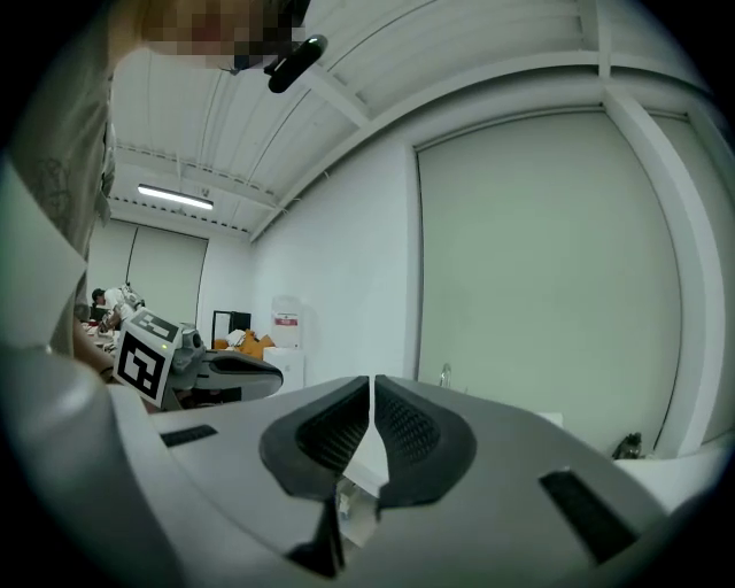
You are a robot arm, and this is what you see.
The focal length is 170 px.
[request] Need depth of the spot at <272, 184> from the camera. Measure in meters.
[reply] 2.013 meters
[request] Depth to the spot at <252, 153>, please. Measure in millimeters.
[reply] 1427 millimeters
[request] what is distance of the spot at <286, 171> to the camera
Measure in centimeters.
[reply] 180.4 centimeters
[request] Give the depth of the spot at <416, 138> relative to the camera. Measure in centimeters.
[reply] 104.8 centimeters
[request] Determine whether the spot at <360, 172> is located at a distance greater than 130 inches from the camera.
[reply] no
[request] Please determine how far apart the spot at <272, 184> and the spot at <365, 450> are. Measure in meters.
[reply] 3.095 meters
